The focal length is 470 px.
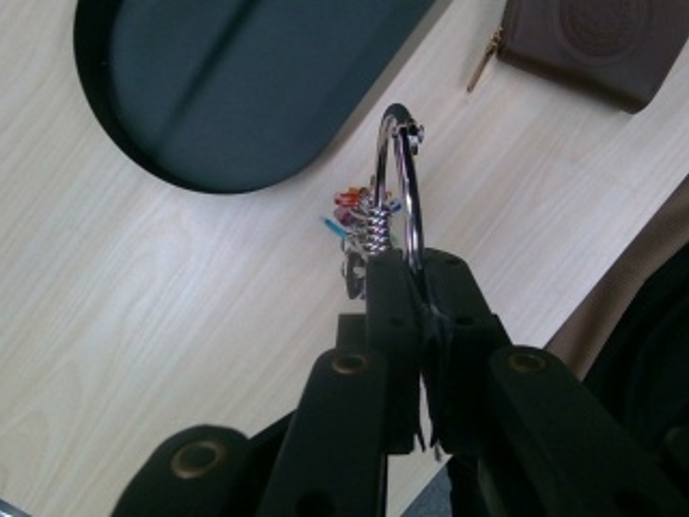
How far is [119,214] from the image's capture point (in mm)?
302

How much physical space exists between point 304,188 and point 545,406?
255 millimetres

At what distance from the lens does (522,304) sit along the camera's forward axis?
31.7 cm

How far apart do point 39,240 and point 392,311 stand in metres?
0.297

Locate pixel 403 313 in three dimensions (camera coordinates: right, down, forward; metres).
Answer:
(0.011, 0.010, 0.086)

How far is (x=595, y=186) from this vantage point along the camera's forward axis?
0.996 ft

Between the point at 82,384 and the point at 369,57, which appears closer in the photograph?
the point at 369,57

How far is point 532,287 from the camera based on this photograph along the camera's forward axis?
315 mm

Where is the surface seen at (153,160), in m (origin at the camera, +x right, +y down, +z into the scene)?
(-0.118, -0.061, 0.296)

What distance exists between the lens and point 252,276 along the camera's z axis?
0.311 metres

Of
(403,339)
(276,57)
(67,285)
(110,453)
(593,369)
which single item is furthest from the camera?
(593,369)

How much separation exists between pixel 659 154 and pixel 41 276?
413 millimetres

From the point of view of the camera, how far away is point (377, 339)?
0.266 feet

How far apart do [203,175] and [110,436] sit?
192 millimetres

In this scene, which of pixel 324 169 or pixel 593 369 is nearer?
pixel 324 169

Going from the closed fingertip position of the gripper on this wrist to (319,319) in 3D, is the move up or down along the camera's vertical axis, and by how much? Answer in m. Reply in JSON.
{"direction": "down", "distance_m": 0.034}

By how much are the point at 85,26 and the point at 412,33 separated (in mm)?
185

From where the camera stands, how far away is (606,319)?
36.9 cm

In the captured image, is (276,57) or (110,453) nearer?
(276,57)

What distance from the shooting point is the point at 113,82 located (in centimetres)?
28.8

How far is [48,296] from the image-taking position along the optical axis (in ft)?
1.019

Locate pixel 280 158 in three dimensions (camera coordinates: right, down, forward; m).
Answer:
(-0.040, -0.063, 0.298)

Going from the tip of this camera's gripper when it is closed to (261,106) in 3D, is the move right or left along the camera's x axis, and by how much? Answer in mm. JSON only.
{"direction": "left", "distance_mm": 66}

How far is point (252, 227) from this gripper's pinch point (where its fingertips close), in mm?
208

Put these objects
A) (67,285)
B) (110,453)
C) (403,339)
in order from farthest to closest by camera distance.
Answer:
(110,453) → (67,285) → (403,339)

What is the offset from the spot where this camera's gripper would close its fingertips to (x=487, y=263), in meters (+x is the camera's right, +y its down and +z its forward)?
(0.081, -0.004, 0.199)

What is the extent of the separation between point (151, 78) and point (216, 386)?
0.202 m
